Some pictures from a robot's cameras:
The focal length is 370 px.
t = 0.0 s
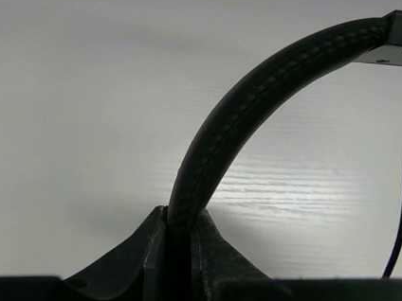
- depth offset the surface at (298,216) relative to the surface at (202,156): 19.6 cm.
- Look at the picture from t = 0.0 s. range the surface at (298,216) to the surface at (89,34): 23.8 cm.
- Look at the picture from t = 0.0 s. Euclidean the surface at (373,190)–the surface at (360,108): 7.8 cm.
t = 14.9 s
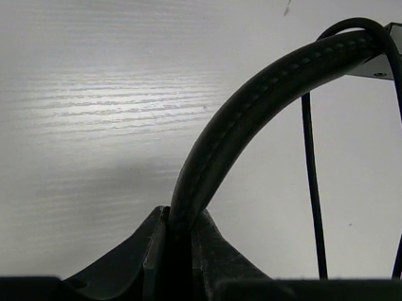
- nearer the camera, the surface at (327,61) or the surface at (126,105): The surface at (327,61).
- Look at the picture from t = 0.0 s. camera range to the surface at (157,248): 9.6 cm.
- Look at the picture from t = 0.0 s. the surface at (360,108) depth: 35.0 cm.
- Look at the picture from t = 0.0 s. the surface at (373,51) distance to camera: 12.0 cm.
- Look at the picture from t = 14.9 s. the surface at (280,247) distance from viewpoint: 30.6 cm.
